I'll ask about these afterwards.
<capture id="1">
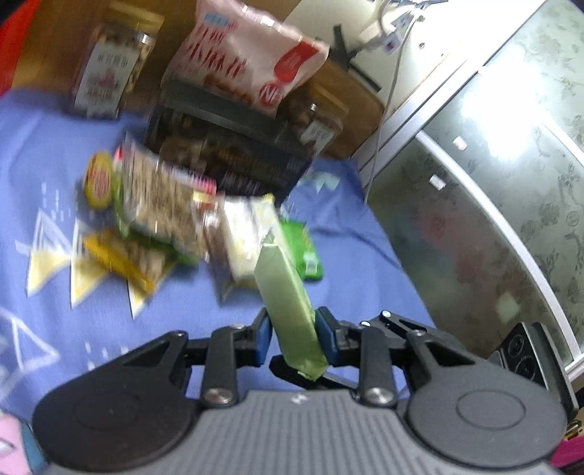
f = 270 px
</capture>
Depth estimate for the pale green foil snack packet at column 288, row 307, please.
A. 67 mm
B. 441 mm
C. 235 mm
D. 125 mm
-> D
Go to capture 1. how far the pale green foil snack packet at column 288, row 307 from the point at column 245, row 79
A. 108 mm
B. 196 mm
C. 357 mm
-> C
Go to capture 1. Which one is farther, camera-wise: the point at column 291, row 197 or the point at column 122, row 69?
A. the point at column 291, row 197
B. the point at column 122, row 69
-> A
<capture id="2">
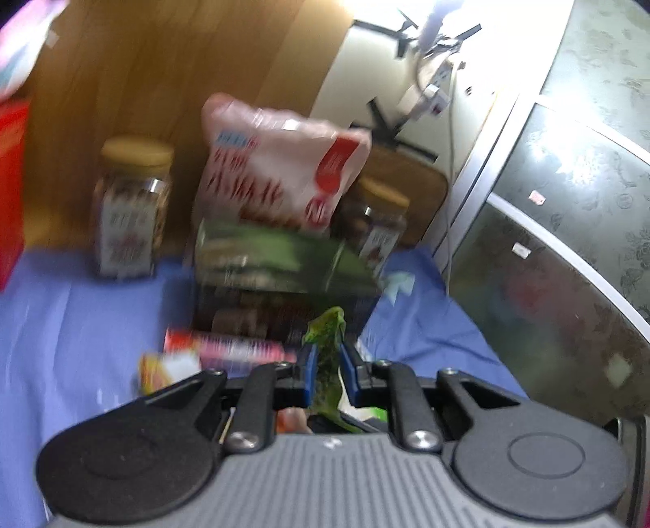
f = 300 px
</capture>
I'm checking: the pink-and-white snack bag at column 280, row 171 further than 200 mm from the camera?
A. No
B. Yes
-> B
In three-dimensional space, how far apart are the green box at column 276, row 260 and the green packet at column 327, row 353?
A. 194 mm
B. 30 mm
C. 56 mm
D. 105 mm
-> A
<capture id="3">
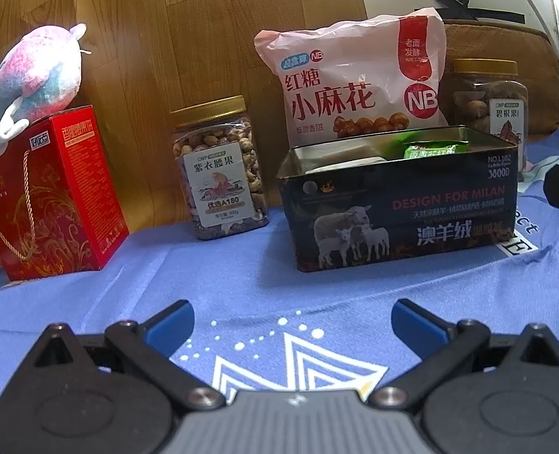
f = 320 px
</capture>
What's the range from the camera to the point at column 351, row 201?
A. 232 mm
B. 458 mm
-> A
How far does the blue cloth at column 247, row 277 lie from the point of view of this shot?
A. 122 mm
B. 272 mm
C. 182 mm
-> B
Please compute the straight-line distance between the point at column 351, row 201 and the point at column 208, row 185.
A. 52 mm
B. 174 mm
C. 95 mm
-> B
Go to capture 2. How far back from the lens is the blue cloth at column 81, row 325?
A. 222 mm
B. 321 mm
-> A
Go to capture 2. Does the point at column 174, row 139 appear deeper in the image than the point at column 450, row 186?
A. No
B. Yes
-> A
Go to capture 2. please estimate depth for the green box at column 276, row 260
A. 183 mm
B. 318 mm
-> B
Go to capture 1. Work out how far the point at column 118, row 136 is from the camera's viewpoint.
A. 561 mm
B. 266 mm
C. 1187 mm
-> B
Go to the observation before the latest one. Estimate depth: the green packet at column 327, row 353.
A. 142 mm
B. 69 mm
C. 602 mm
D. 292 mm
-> A
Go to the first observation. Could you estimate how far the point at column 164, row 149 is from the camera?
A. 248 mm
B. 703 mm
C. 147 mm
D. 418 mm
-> A
